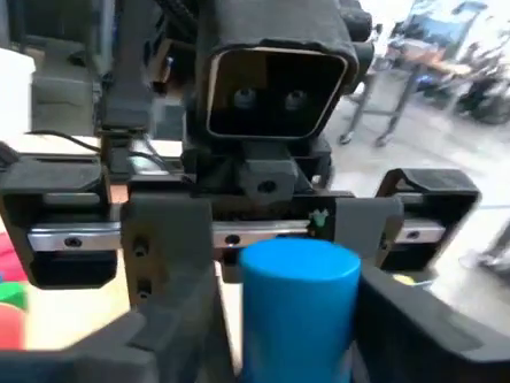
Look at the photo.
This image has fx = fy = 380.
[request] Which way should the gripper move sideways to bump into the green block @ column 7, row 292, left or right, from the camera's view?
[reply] Left
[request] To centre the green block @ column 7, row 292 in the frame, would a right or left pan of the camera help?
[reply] Left
